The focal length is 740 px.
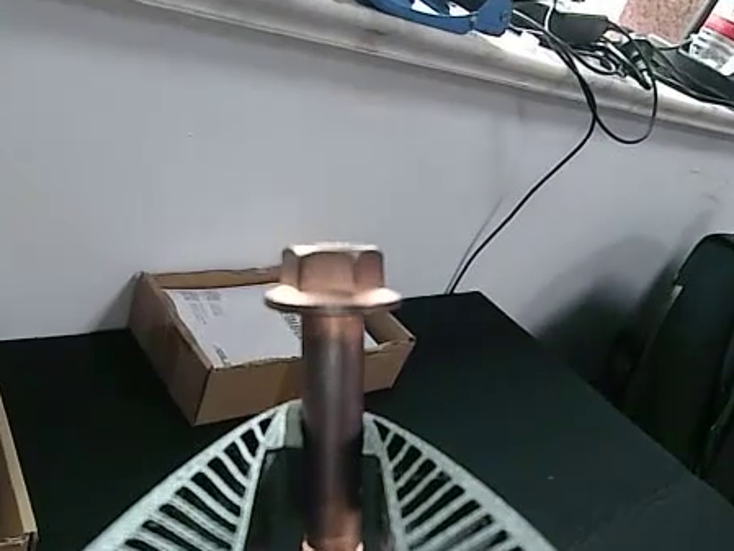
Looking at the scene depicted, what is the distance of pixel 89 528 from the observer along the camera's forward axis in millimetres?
412

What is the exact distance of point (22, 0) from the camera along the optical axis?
40.0cm

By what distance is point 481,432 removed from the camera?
635mm

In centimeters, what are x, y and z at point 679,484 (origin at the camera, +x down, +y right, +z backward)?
(19.6, 29.3, -68.3)

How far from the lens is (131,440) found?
0.48m

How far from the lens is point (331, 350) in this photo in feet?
0.39

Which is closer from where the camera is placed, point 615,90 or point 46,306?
point 46,306

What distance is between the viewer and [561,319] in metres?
1.07

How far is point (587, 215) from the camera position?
0.94 m

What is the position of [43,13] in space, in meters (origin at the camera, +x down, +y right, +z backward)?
(-0.139, -0.172, -0.410)

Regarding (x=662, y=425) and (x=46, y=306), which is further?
(x=662, y=425)

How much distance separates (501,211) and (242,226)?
333mm

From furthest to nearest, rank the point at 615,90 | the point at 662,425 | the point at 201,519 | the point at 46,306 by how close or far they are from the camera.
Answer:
the point at 662,425 > the point at 615,90 > the point at 46,306 > the point at 201,519

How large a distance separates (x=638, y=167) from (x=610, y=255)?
0.15 metres

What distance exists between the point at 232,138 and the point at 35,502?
0.887 ft

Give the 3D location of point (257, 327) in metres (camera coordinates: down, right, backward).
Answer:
(0.040, -0.083, -0.567)

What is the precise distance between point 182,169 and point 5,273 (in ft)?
0.43

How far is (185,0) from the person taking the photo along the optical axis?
0.43m

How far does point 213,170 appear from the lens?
542 millimetres

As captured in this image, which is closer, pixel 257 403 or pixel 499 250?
pixel 257 403

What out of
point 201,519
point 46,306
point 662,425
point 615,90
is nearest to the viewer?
point 201,519

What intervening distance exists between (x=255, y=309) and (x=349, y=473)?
0.47m

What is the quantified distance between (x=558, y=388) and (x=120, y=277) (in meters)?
0.45
